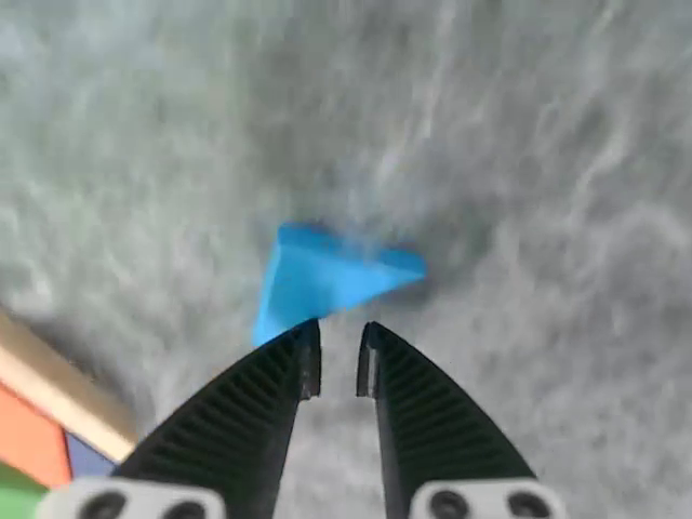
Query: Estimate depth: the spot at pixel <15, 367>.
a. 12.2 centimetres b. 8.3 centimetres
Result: a. 12.2 centimetres
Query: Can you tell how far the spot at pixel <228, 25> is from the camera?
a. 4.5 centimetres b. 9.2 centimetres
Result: b. 9.2 centimetres
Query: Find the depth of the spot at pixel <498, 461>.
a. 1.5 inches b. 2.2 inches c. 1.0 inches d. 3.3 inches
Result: d. 3.3 inches
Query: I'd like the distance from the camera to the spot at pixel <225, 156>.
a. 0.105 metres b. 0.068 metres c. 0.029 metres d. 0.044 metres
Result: a. 0.105 metres
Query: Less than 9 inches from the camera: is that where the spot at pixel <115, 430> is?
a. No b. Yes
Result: b. Yes
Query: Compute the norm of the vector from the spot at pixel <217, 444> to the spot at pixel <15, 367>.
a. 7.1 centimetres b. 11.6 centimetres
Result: a. 7.1 centimetres
